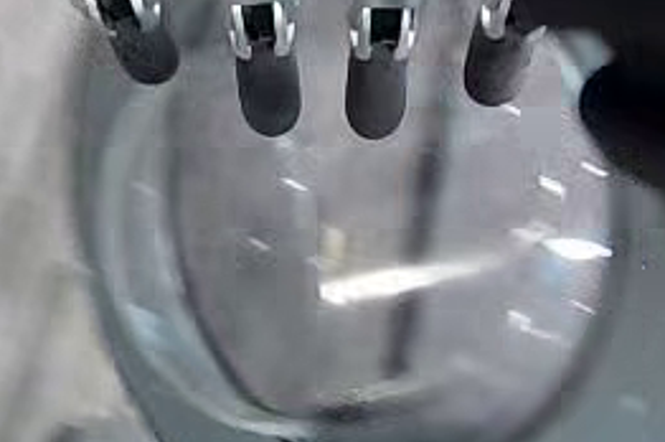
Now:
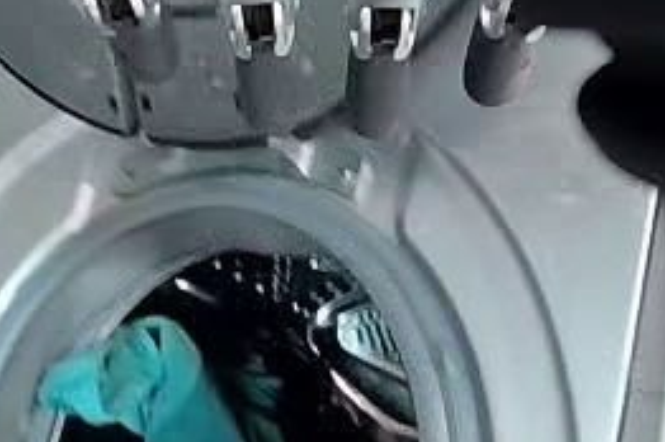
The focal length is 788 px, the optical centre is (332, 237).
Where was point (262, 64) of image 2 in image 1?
on the gripper
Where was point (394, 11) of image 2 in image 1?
on the gripper
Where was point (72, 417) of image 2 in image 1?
out of view
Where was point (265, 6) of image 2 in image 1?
on the gripper
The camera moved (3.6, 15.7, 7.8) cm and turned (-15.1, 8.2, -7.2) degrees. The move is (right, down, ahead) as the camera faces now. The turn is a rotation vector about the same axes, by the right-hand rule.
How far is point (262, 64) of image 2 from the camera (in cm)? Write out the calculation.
Same point in image 1: it moves with the camera, so can't triangulate
Depth by eye ≈ 16.6 cm
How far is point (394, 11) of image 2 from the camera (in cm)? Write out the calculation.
Same point in image 1: it moves with the camera, so can't triangulate
Depth by eye ≈ 14.8 cm
